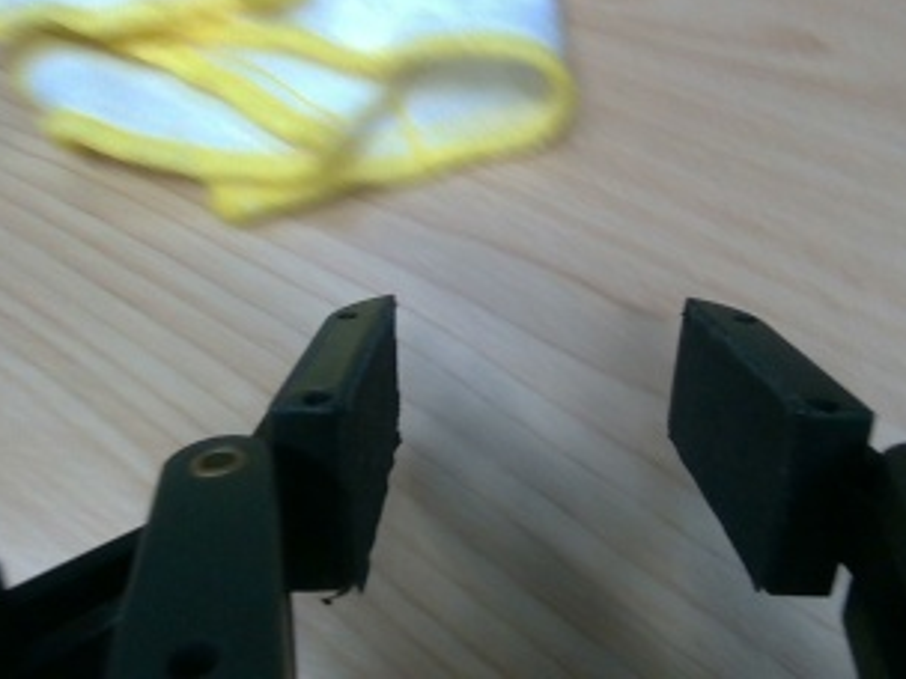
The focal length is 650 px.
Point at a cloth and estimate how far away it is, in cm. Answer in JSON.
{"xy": [308, 81], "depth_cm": 14.9}
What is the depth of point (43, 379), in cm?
12.4
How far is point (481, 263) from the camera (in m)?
0.14
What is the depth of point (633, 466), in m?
0.11
